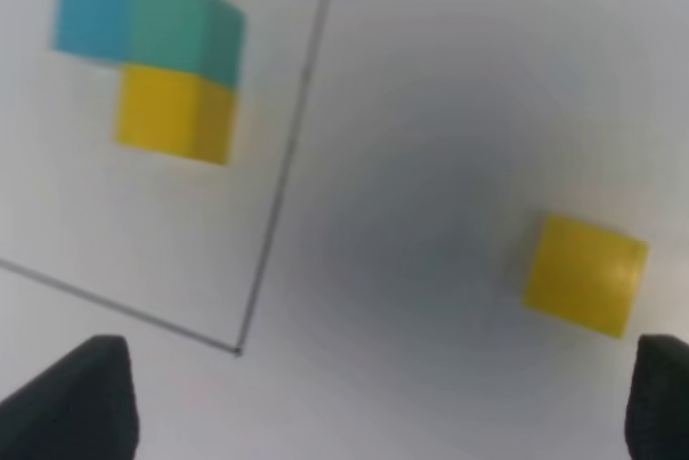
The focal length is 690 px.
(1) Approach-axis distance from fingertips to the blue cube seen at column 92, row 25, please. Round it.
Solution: 22 cm
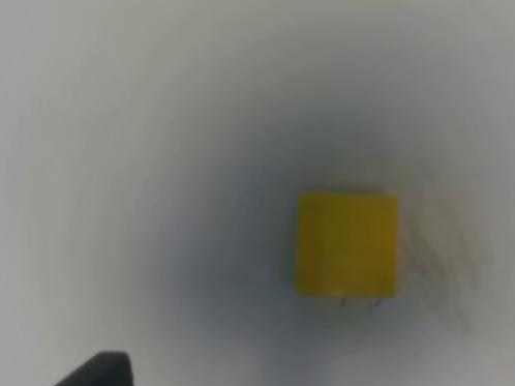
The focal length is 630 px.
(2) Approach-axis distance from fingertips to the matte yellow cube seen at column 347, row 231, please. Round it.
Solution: 13 cm
